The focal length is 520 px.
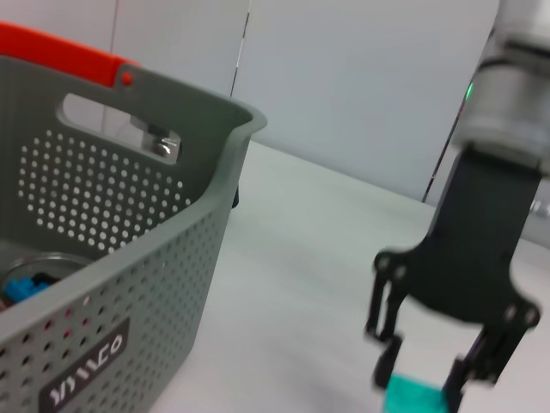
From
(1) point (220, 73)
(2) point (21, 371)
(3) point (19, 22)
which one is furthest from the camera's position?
(1) point (220, 73)

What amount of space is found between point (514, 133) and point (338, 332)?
249 mm

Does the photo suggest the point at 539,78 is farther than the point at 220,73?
No

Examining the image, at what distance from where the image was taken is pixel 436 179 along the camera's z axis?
2.871 ft

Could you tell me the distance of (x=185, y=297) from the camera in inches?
12.66

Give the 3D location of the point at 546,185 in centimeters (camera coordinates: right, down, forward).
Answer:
(42.9, -3.9, 81.7)

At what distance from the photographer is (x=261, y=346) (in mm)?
432

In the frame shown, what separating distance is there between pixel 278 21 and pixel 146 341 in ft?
2.40

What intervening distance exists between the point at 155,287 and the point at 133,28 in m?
0.44

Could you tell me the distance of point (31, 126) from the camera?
423 mm

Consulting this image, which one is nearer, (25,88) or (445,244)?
(445,244)

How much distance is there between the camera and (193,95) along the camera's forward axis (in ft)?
1.22

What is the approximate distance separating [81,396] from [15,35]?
0.963 feet

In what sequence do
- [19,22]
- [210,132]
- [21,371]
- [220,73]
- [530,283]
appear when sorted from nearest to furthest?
1. [21,371]
2. [210,132]
3. [19,22]
4. [530,283]
5. [220,73]

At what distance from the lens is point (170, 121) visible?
0.39 m

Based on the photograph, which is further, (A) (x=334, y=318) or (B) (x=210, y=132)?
(A) (x=334, y=318)

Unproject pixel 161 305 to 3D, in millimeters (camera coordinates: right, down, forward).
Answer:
(-59, 51, 285)

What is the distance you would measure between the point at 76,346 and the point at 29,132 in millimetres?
265

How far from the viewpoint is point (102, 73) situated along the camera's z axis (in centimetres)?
39.6

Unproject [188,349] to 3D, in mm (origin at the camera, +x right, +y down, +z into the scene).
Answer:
(-59, 102, 386)

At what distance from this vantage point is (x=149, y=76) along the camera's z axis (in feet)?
1.26

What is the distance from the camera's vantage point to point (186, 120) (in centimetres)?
38.0

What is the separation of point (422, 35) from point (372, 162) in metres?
0.21
